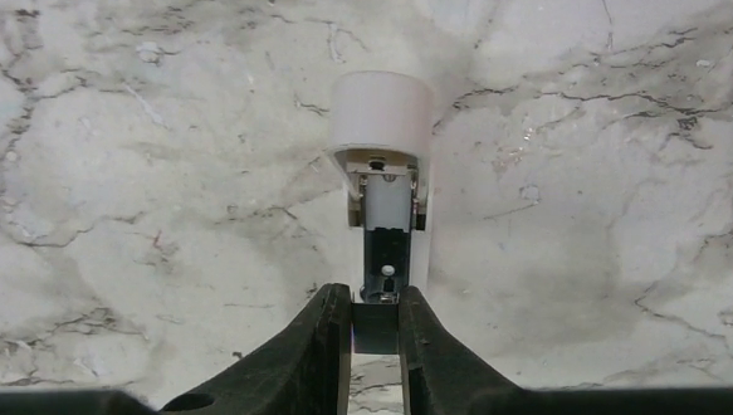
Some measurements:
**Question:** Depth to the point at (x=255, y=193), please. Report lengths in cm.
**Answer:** 19.1cm

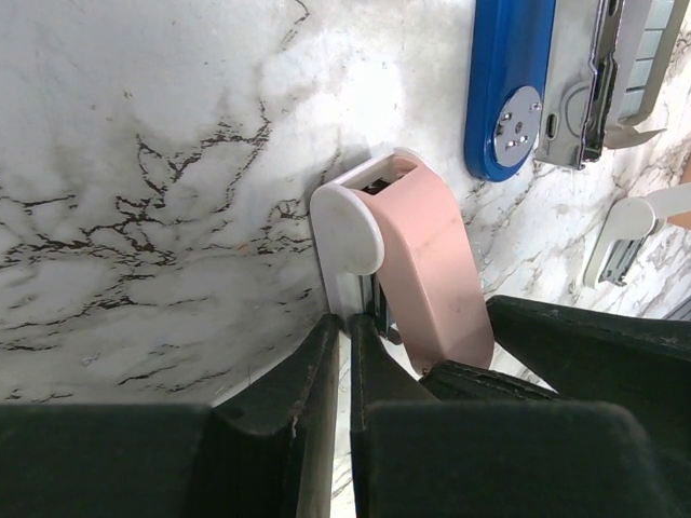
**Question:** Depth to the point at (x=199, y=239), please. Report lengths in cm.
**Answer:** 11.3cm

